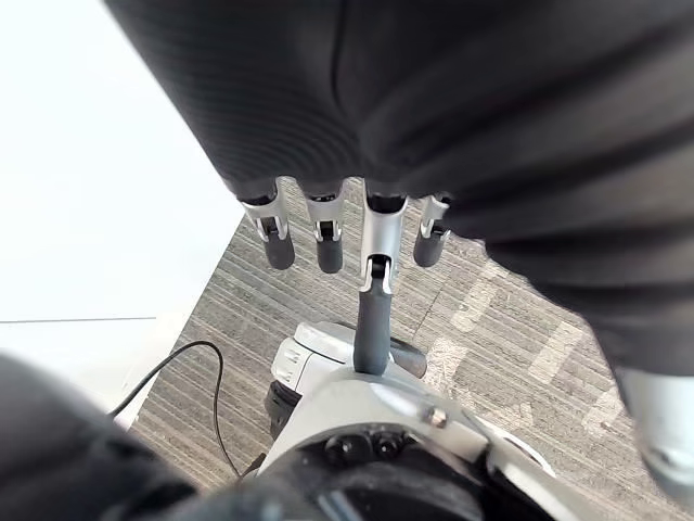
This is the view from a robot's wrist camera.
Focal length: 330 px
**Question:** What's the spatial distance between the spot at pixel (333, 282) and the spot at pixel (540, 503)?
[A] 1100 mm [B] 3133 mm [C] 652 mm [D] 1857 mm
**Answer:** C

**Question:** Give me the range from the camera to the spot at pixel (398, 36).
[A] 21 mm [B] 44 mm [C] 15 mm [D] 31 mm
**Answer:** B

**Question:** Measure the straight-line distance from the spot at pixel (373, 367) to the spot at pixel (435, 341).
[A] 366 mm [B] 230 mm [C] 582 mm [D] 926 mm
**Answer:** C

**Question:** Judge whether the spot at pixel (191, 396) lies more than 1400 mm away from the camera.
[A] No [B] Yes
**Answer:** A

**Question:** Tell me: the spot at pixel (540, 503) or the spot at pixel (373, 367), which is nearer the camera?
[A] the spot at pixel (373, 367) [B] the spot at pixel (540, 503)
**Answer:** B

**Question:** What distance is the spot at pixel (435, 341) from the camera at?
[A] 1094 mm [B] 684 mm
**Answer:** B

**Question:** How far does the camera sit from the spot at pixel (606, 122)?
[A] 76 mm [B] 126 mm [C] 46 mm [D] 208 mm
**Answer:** C

